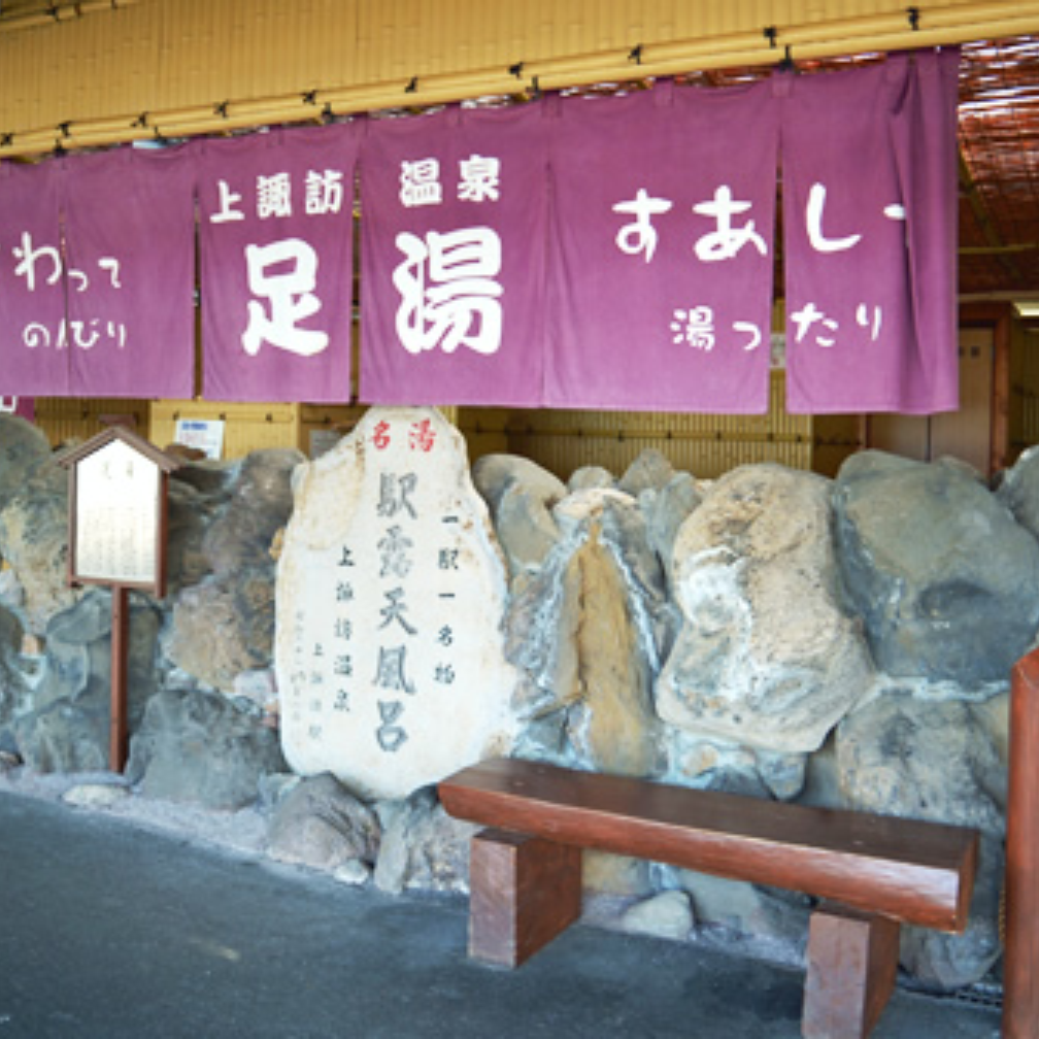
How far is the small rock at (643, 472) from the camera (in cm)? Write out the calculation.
Opposite edges: (623, 491), (662, 453)
Physical size: about 28.9 cm
Apparent size = sqrt((662 - 623)^2 + (491 - 453)^2) = 54 px
Focal length: about 1130 px
Depth = focal length * physical size / apparent size = 1130 * 28.9 / 54 = 604.8 cm
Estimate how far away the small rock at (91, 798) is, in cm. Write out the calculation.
Opposite edges: (61, 796), (127, 796)
Physical size: about 38.9 cm
Apparent size = 127 - 61 = 66 px
Depth = focal length * physical size / apparent size = 1130 * 38.9 / 66 = 666.0 cm
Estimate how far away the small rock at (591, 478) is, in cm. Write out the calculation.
Opposite edges: (566, 482), (615, 477)
Physical size: about 26.5 cm
Apparent size = sqrt((615 - 566)^2 + (482 - 477)^2) = 49 px
Depth = focal length * physical size / apparent size = 1130 * 26.5 / 49 = 611.1 cm
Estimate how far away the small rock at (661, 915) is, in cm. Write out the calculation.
Opposite edges: (619, 923), (695, 923)
Physical size: about 34.0 cm
Apparent size = 695 - 619 = 76 px
Depth = focal length * physical size / apparent size = 1130 * 34.0 / 76 = 505.5 cm
